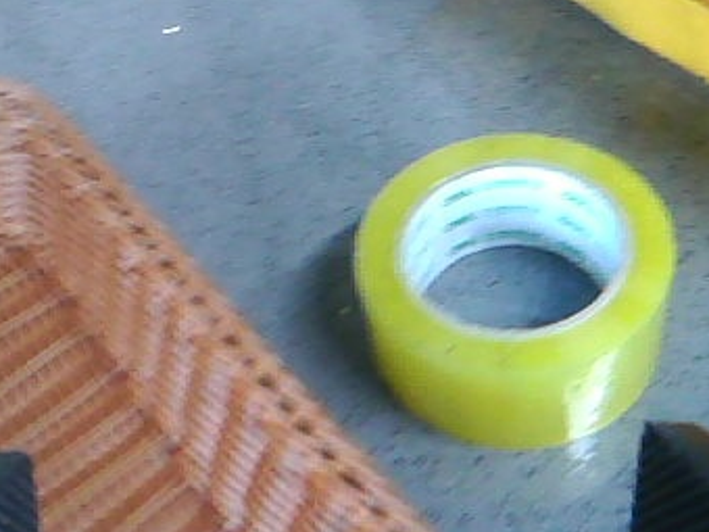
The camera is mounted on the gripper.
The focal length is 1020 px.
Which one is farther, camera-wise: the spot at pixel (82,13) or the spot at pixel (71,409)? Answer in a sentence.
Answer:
Out of the spot at pixel (82,13) and the spot at pixel (71,409), the one further from the camera is the spot at pixel (82,13).
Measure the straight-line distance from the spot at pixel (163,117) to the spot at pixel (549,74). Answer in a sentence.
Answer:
In the real scene, the spot at pixel (163,117) and the spot at pixel (549,74) are separated by 7.4 inches, point to point.
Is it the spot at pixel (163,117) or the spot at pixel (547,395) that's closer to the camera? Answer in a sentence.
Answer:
In this photo, of the spot at pixel (163,117) and the spot at pixel (547,395), the one closer to the camera is the spot at pixel (547,395).
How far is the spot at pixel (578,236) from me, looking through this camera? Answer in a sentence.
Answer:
The spot at pixel (578,236) appears at a camera distance of 15.6 inches.
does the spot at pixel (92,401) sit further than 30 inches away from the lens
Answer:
No.
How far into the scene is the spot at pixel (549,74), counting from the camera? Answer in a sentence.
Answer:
From the lens, the spot at pixel (549,74) is about 18.9 inches away.
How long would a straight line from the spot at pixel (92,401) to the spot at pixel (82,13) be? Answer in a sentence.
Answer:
The distance from the spot at pixel (92,401) to the spot at pixel (82,13) is 10.4 inches.
